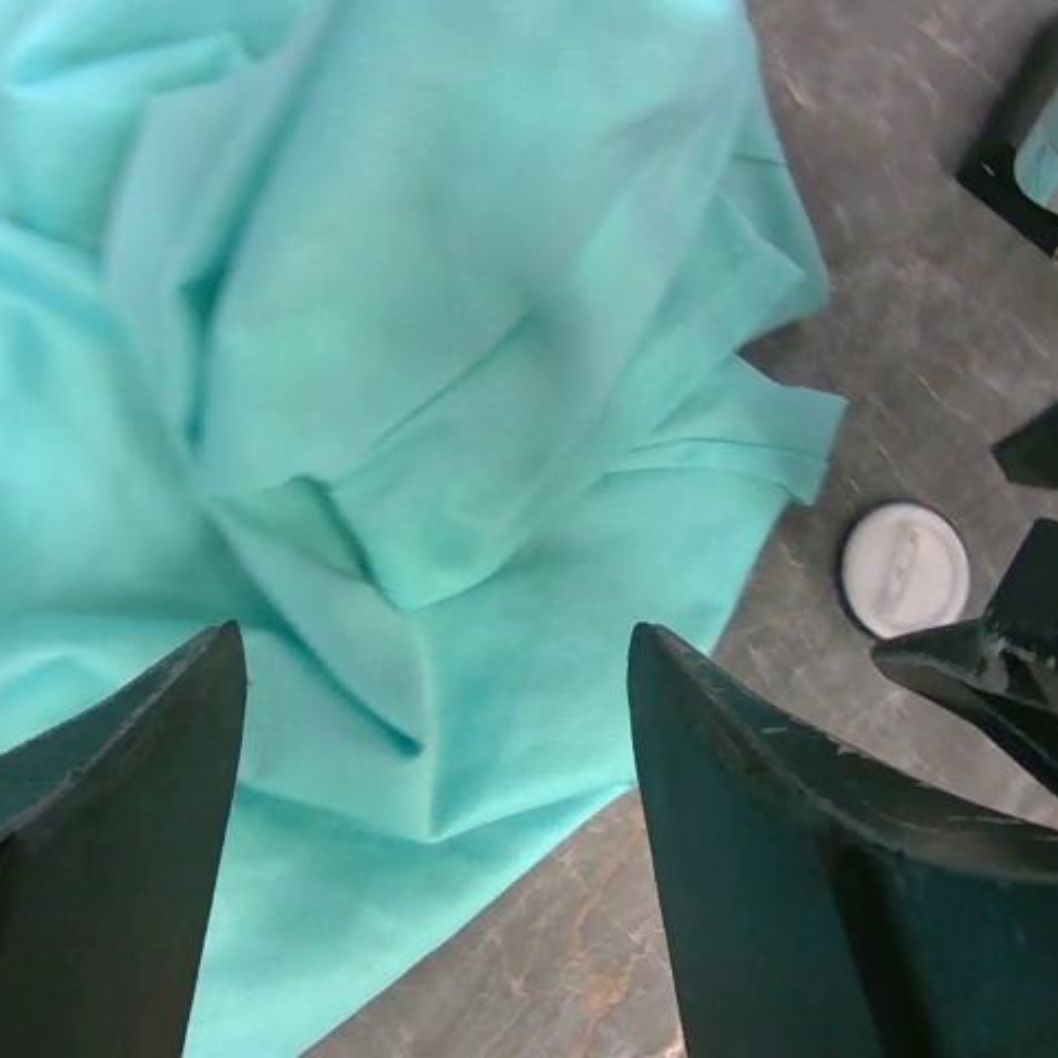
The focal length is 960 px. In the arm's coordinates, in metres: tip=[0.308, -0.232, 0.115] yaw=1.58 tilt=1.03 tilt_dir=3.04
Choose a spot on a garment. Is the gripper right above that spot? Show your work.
Garment: at (197, 314)
Spot straight below the gripper: (383, 653)
Offset right in the image: about -0.040 m
Offset up in the image: about 0.067 m
Image right, in the arm's axes = (cos(yaw), sin(yaw)) = (cos(1.58), sin(1.58)) = (-0.009, 1.000)
Image up, in the arm's axes = (-sin(yaw), cos(yaw)) = (-1.000, -0.009)
Move = offset right * image right + offset up * image up = -0.040 * (-0.009, 1.000) + 0.067 * (-1.000, -0.009) = (-0.067, -0.041) m
New position = tip + move = (0.308, -0.232) + (-0.067, -0.041) = (0.241, -0.273) m
Distance to move = sqrt((-0.067)^2 + (-0.041)^2) = 0.079 m
Lined up (within 0.02 m)? 0.079 >= 0.02, so no
